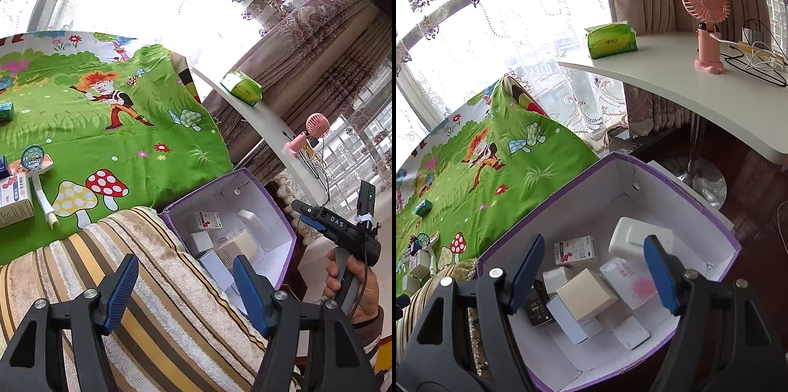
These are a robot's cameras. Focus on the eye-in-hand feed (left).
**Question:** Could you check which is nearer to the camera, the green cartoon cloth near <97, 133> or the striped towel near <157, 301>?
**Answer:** striped towel

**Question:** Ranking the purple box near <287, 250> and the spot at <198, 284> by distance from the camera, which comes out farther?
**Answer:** purple box near <287, 250>

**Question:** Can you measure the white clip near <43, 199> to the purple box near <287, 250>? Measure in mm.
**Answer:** 508

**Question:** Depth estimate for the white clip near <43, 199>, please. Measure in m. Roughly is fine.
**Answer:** 0.17

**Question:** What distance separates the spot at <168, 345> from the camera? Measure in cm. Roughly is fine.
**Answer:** 9

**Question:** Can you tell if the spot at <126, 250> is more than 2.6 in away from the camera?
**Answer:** Yep

